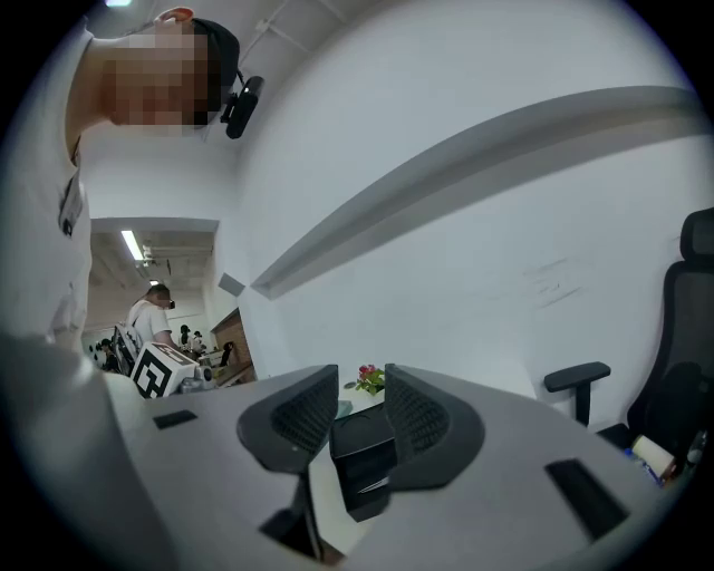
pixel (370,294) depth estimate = 70.3 cm.
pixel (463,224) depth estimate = 47.3 cm.
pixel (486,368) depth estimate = 45.7 cm.
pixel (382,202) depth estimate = 60.8 cm.
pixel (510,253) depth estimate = 40.1 cm.
